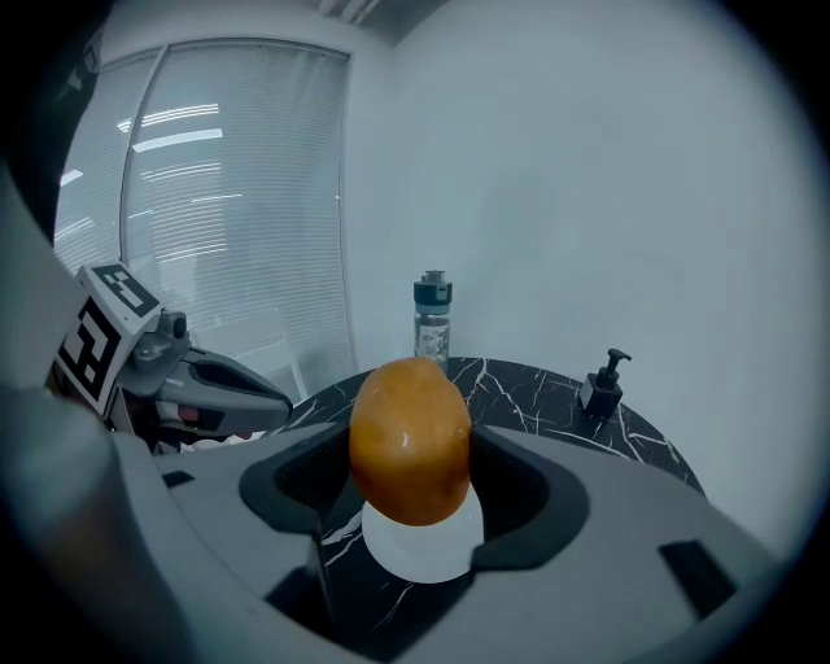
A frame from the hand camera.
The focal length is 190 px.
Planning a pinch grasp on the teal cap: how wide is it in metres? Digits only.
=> 0.065
